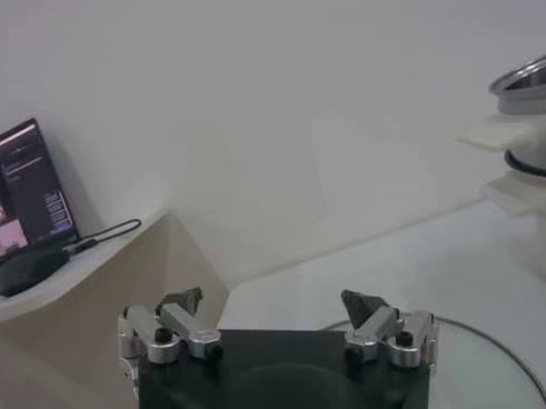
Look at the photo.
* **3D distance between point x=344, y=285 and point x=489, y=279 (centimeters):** 20.0
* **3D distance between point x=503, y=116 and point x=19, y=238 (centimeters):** 84.1
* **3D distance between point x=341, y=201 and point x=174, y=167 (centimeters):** 32.4
